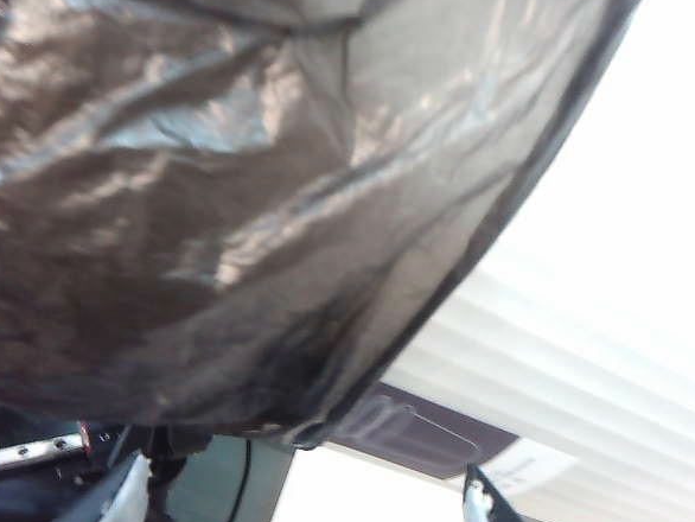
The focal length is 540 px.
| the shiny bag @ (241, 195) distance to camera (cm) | 9 |
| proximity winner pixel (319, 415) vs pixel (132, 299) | pixel (132, 299) |
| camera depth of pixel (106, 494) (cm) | 9 |
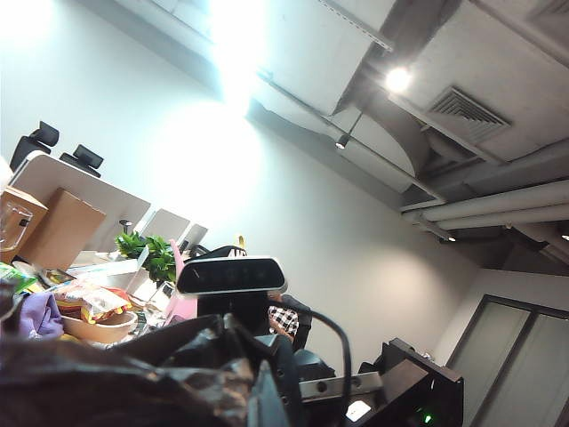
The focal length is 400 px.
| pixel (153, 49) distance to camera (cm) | 517 |
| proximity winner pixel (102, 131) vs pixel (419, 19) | pixel (419, 19) |
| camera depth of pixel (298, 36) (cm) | 342 |
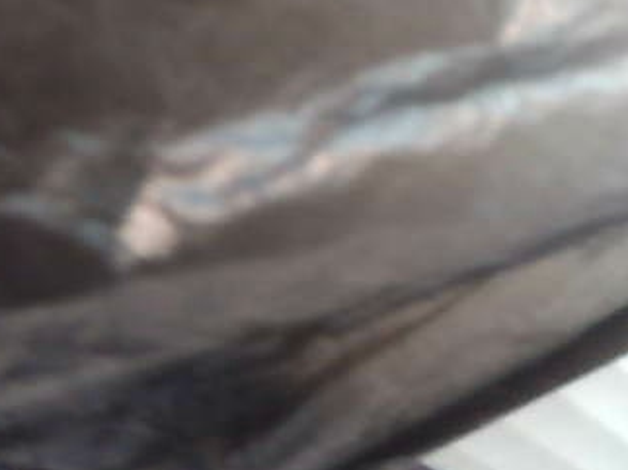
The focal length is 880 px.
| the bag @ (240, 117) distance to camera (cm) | 7 |
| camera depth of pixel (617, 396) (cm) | 13 |
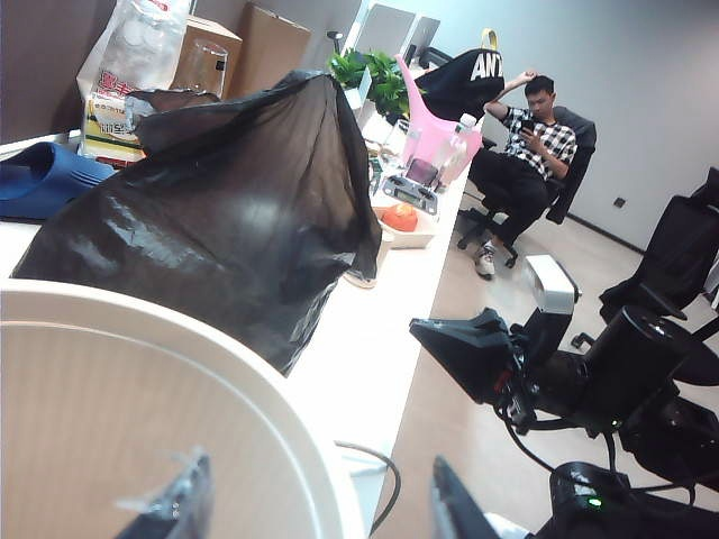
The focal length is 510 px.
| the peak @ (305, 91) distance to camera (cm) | 35 |
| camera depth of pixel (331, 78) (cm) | 36 |
